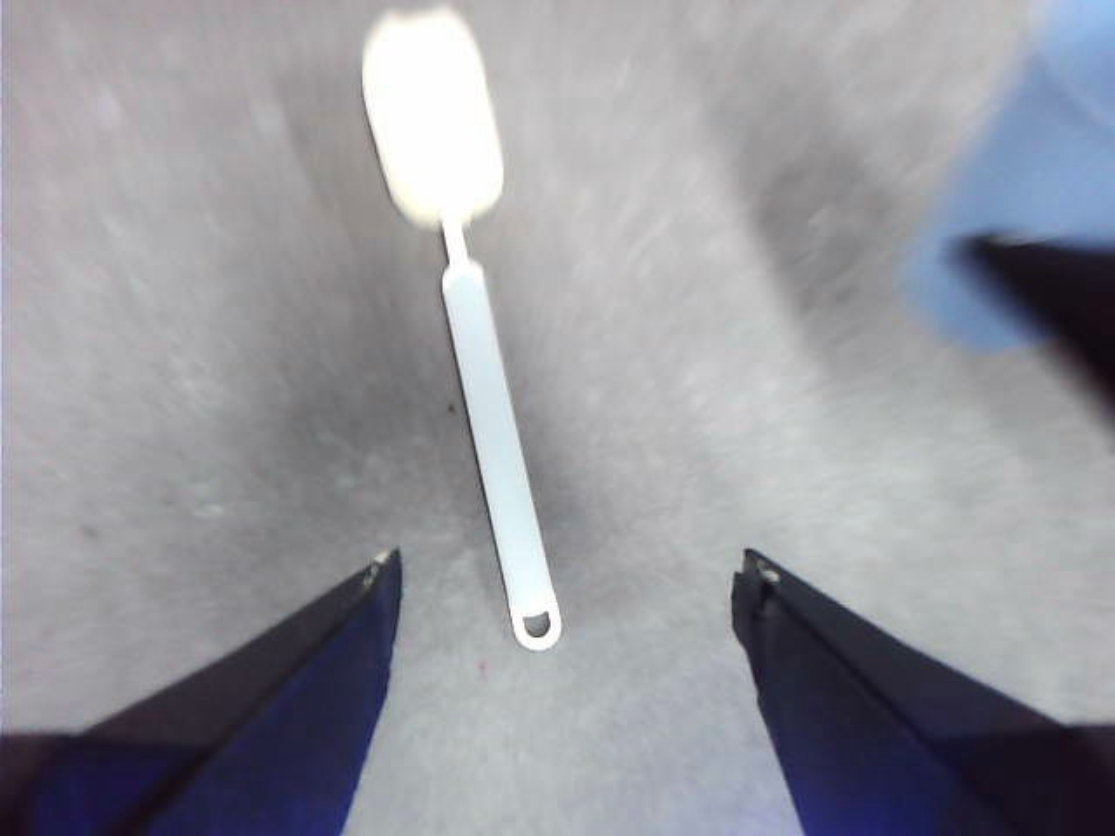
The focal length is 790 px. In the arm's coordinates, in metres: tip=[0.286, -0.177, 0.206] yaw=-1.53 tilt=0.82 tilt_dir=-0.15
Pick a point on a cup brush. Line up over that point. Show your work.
Cup brush: at (492, 438)
Spot straight below the gripper: (476, 703)
Offset right in the picture ~ 0.000 m
Offset up in the picture ~ 0.102 m
Picture right, in the arm's axes = (cos(yaw), sin(yaw)) = (cos(-1.53), sin(-1.53)) = (0.041, -0.999)
Picture up, in the arm's axes = (-sin(yaw), cos(yaw)) = (0.999, 0.041)
Move = offset right * picture right + offset up * picture up = 0.000 * (0.041, -0.999) + 0.102 * (0.999, 0.041) = (0.102, 0.004) m
New position = tip + move = (0.286, -0.177) + (0.102, 0.004) = (0.388, -0.173) m
Length of the move = sqrt(0.102**2 + 0.004**2) = 0.102 m
Lined up already (within 0.02 m)? 0.102 >= 0.02, so no
